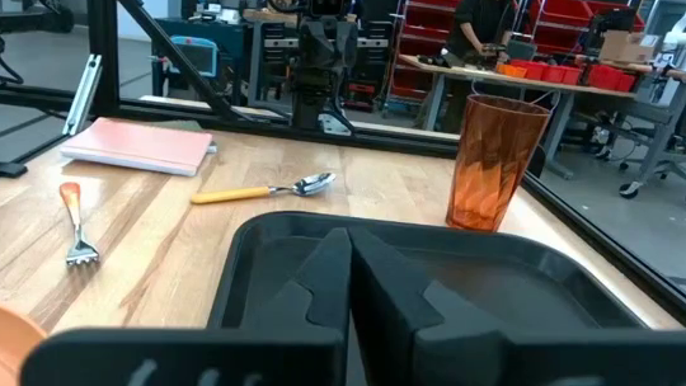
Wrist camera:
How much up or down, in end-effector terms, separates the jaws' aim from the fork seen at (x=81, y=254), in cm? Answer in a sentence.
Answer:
Nudge it 13.6 cm down.
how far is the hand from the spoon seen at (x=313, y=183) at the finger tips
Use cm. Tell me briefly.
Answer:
42.7 cm in a straight line.
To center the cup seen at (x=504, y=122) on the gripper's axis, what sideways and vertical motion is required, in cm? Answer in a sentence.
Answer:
The in-plane displacement from the gripper axis to the cup seen at (x=504, y=122) amounts to 19.7 cm right and 4.6 cm down.
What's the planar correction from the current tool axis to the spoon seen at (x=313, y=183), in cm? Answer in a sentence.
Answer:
Move the gripper 0.4 cm left and 14.4 cm down.
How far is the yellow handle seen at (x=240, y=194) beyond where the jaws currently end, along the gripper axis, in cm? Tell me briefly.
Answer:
36.0 cm more.
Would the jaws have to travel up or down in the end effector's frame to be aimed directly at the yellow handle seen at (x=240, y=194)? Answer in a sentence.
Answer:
Move the gripper down.
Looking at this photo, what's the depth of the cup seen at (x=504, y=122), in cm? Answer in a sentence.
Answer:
It's roughly 43.5 cm from the lens.
